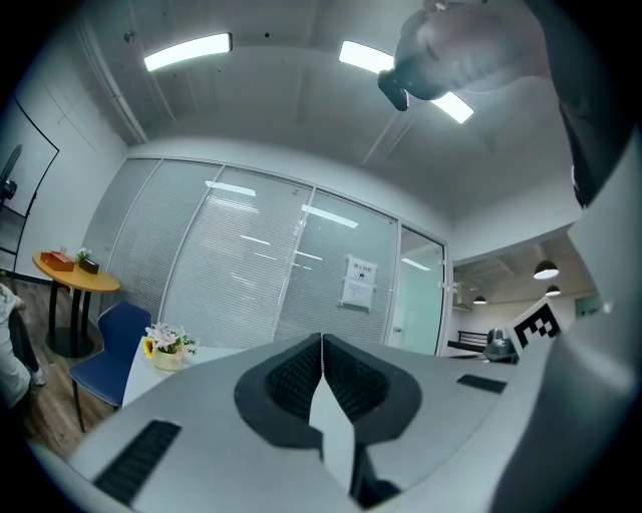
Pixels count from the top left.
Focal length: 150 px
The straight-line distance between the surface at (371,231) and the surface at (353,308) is 0.87 meters.
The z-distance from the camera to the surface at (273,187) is 1.57 meters.
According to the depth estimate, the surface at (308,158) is 1.79 meters from the camera.
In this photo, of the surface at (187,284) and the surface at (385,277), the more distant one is the surface at (385,277).
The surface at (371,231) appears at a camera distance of 1.67 meters.
